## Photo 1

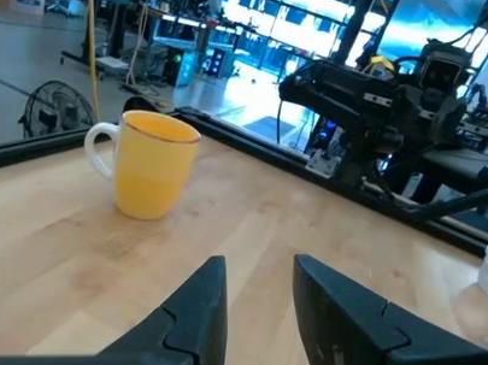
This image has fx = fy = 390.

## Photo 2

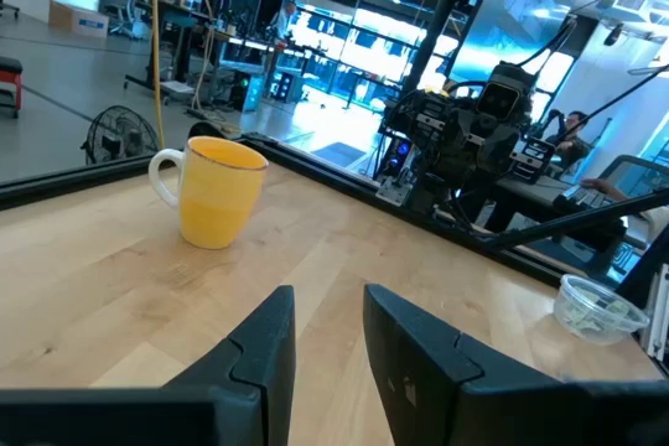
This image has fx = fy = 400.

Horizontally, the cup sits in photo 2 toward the left.
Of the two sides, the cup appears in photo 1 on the left.
